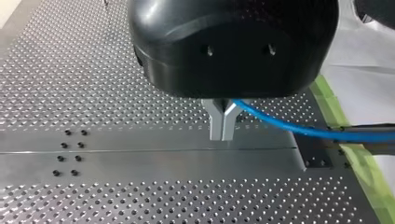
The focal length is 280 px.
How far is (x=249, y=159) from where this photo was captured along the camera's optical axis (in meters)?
0.537

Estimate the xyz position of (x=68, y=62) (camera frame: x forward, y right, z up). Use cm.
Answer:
(69.0, -32.1, 14.0)

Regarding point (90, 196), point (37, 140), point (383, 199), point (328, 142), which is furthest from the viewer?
point (328, 142)

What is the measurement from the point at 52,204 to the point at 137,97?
27.0 centimetres

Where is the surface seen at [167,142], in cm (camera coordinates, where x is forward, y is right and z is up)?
(55.1, -6.5, -4.2)

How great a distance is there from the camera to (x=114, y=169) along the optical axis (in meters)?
0.505

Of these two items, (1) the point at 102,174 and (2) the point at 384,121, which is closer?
(1) the point at 102,174

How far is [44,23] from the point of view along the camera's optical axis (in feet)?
2.605

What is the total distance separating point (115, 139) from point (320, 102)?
0.457 metres

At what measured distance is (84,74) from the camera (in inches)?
26.22

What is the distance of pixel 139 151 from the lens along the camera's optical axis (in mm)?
533

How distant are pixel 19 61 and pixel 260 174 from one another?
24.38 inches

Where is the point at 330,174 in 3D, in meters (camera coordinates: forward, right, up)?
(0.525, 0.239, -0.100)

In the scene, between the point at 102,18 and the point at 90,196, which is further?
the point at 102,18

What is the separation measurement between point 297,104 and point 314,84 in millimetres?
92

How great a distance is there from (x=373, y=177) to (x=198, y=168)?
325 millimetres

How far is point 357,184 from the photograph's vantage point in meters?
0.516

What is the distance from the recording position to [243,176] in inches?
20.15

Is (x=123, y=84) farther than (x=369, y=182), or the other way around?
(x=123, y=84)

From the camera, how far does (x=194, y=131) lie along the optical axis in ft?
1.885

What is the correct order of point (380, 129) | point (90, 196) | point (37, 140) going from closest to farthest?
point (90, 196) < point (37, 140) < point (380, 129)

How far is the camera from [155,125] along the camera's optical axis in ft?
1.896

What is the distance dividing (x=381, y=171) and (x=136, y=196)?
451 millimetres
